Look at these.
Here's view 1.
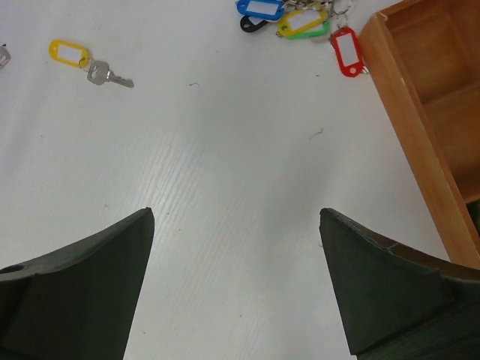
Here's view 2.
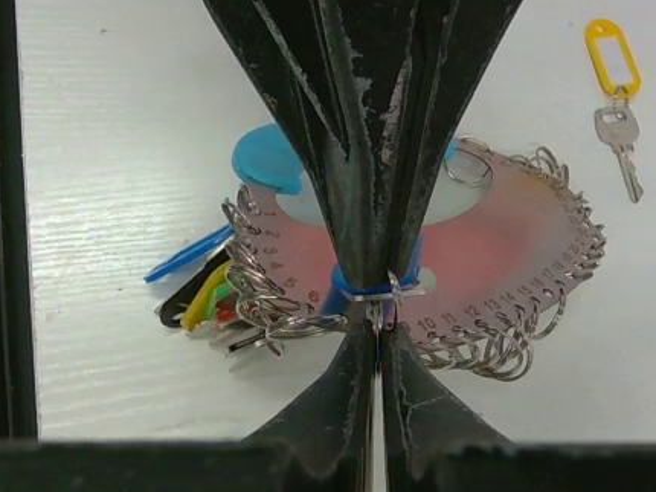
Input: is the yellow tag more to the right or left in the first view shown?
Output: left
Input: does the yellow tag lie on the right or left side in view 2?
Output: right
